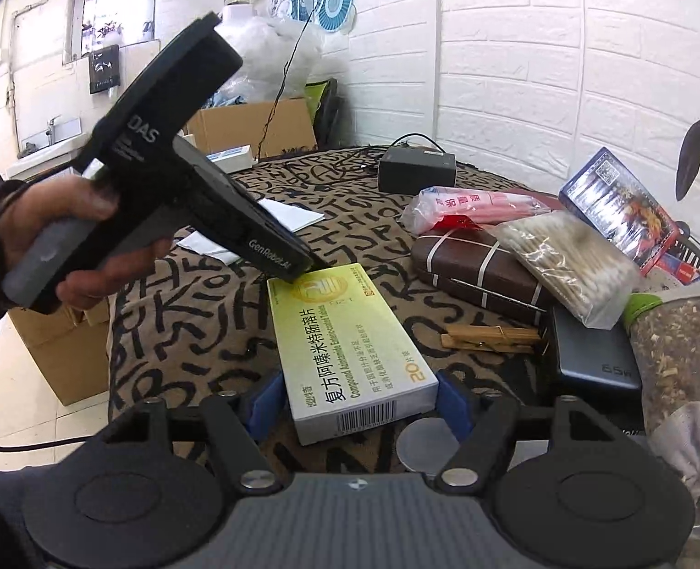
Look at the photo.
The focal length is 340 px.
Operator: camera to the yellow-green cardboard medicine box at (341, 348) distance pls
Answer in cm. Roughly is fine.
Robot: Somewhere near 13 cm.
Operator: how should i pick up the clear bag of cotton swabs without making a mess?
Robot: grip the bag gently around its middle and keep it level, so it doesn't tear or spill the swabs.
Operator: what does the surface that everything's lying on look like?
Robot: it's covered in a brown cloth with a black squiggly, letter-like pattern.
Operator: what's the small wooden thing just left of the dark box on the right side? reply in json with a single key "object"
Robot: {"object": "wooden clothespin"}
